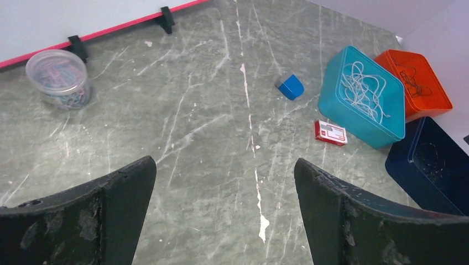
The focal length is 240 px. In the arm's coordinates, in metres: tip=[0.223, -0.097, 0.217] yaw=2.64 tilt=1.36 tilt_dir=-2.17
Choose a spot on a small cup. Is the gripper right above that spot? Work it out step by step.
Small cup: at (56, 68)
Going straight down, the gripper lands at: (167, 207)
Error right in the picture: about -0.158 m
Error up in the picture: about 0.141 m
Picture right, in the arm's axes = (cos(yaw), sin(yaw)) = (cos(2.64), sin(2.64)) = (-0.877, 0.481)
Picture up, in the arm's axes = (-sin(yaw), cos(yaw)) = (-0.481, -0.877)
Move = error right * picture right + error up * picture up = -0.158 * (-0.877, 0.481) + 0.141 * (-0.481, -0.877) = (0.071, -0.200) m
Goal = tip + move = (0.223, -0.097) + (0.071, -0.200) = (0.294, -0.297) m
Distance to move = sqrt(0.071^2 + (-0.200)^2) = 0.212 m
Lined up (within 0.02 m)? 0.212 >= 0.02, so no
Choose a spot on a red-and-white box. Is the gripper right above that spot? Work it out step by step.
Red-and-white box: at (331, 133)
Going straight down, the gripper lands at: (167, 207)
Error right in the picture: about 0.298 m
Error up in the picture: about 0.161 m
Picture right, in the arm's axes = (cos(yaw), sin(yaw)) = (cos(2.64), sin(2.64)) = (-0.877, 0.481)
Picture up, in the arm's axes = (-sin(yaw), cos(yaw)) = (-0.481, -0.877)
Move = error right * picture right + error up * picture up = 0.298 * (-0.877, 0.481) + 0.161 * (-0.481, -0.877) = (-0.339, 0.002) m
Goal = tip + move = (0.223, -0.097) + (-0.339, 0.002) = (-0.116, -0.095) m
Distance to move = sqrt((-0.339)^2 + 0.002^2) = 0.339 m
Lined up (within 0.02 m)? 0.339 >= 0.02, so no
